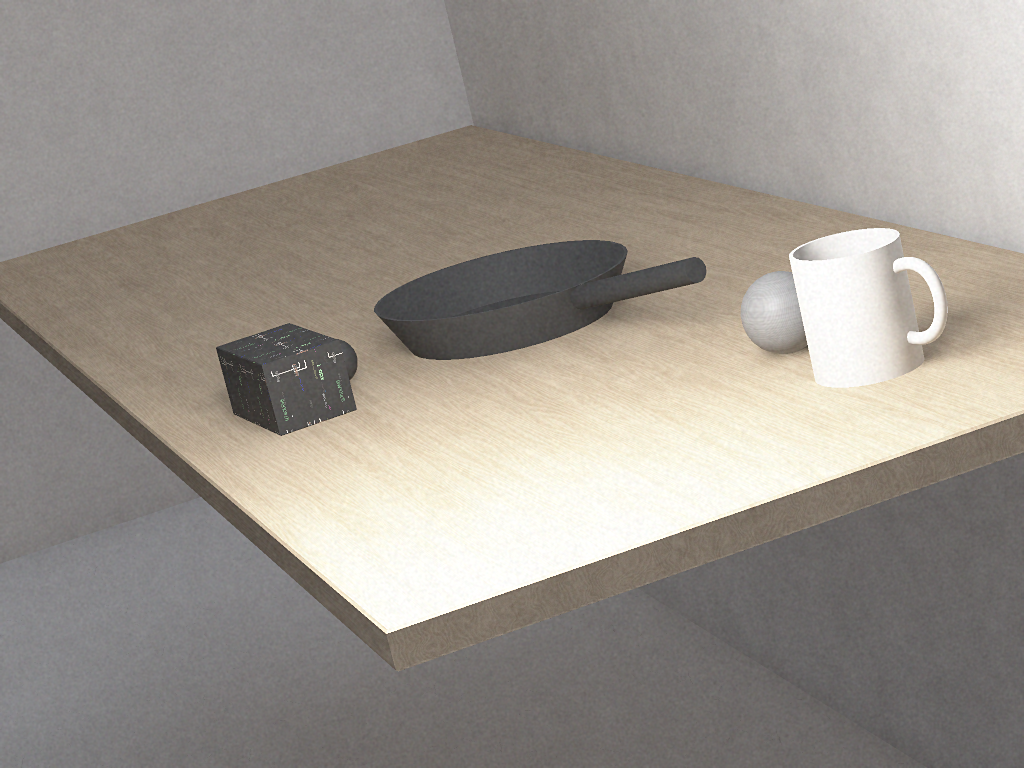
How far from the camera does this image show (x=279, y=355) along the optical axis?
7.496ft

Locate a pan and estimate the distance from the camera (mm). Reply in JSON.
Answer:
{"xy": [518, 286], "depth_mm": 2565}

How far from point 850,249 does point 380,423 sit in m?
0.43

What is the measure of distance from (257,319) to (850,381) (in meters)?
0.90

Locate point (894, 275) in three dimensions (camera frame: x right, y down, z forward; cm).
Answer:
(28.8, -8.2, 201.4)

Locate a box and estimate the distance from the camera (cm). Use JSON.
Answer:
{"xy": [286, 378], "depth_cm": 227.6}

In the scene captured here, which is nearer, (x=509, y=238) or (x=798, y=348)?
(x=798, y=348)

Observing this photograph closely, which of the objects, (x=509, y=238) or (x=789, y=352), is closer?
(x=789, y=352)

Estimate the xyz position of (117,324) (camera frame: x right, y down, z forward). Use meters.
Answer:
(-0.428, -0.065, 2.903)

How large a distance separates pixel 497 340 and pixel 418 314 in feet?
0.57

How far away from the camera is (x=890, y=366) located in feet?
6.63

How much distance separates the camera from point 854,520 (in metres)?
2.84

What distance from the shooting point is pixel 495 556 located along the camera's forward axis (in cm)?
183.5

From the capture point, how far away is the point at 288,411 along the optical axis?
7.483ft

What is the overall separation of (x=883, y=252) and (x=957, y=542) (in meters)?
0.68

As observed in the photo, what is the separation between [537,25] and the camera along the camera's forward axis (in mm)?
3303

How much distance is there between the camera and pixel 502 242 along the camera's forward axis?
9.343ft

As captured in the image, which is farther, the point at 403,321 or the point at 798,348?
the point at 403,321

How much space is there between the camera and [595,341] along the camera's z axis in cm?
234.4
